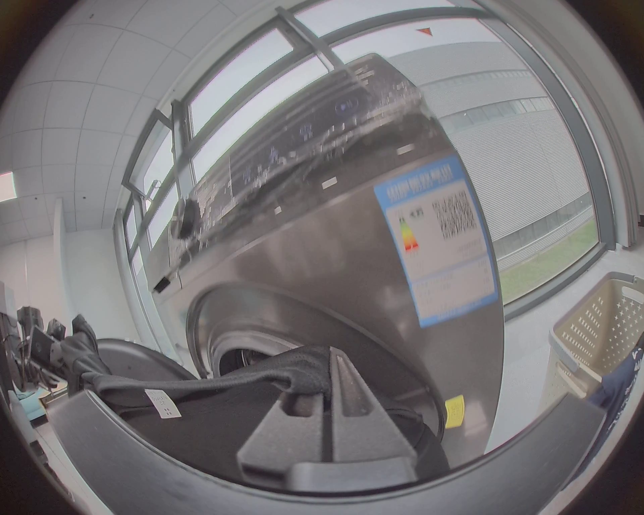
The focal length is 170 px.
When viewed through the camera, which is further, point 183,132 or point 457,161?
point 183,132

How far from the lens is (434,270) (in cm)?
11.0

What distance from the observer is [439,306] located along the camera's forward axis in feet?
0.37

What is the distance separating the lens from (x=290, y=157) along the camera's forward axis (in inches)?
4.97

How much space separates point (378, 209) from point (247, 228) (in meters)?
0.12

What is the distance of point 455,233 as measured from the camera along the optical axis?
10.2 centimetres

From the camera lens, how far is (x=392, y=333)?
12.9cm

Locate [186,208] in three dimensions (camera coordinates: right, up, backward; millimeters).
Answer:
(-173, 61, -182)

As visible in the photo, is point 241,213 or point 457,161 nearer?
point 457,161

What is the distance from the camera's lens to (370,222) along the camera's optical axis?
12.1cm

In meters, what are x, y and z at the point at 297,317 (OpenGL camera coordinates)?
(-0.025, -0.060, -0.166)

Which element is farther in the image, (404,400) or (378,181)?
(404,400)

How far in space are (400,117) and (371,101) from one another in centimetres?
2.5

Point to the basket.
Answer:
[597, 329]

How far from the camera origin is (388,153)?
0.353 feet

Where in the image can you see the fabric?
(295,372)

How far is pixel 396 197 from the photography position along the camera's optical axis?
0.368ft

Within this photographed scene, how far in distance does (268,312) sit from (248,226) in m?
0.09

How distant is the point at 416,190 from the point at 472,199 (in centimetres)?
4.1
